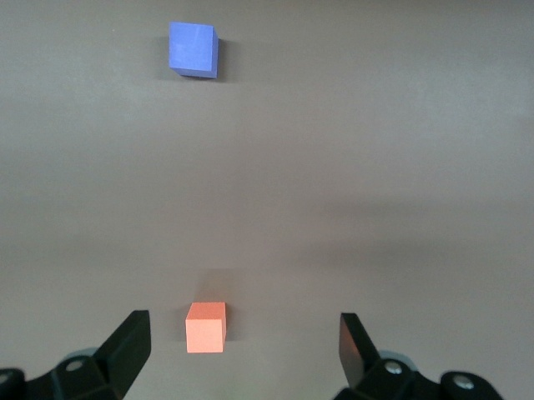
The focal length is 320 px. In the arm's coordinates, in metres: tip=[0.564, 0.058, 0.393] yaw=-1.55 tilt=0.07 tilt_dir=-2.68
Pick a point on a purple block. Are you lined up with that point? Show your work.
Purple block: at (193, 49)
Spot straight below the gripper: (253, 194)
Offset right in the picture ≈ -0.077 m
Offset up in the picture ≈ 0.218 m
Picture right, in the arm's axes = (cos(yaw), sin(yaw)) = (cos(-1.55), sin(-1.55)) = (0.021, -1.000)
Picture up, in the arm's axes = (-sin(yaw), cos(yaw)) = (1.000, 0.021)
Move = offset right * picture right + offset up * picture up = -0.077 * (0.021, -1.000) + 0.218 * (1.000, 0.021) = (0.216, 0.082) m
Target = tip + move = (0.564, 0.058) + (0.216, 0.082) = (0.780, 0.140) m
Distance to move = sqrt(0.216^2 + 0.082^2) = 0.231 m
Lined up (within 0.02 m)? 0.231 >= 0.02, so no
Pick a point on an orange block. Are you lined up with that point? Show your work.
Orange block: at (206, 327)
Spot straight below the gripper: (253, 194)
Offset right in the picture ≈ -0.084 m
Offset up in the picture ≈ -0.217 m
Picture right, in the arm's axes = (cos(yaw), sin(yaw)) = (cos(-1.55), sin(-1.55)) = (0.021, -1.000)
Picture up, in the arm's axes = (-sin(yaw), cos(yaw)) = (1.000, 0.021)
Move = offset right * picture right + offset up * picture up = -0.084 * (0.021, -1.000) + (-0.217) * (1.000, 0.021) = (-0.219, 0.079) m
Target = tip + move = (0.564, 0.058) + (-0.219, 0.079) = (0.345, 0.137) m
Distance to move = sqrt((-0.219)^2 + 0.079^2) = 0.233 m
Lined up (within 0.02 m)? 0.233 >= 0.02, so no
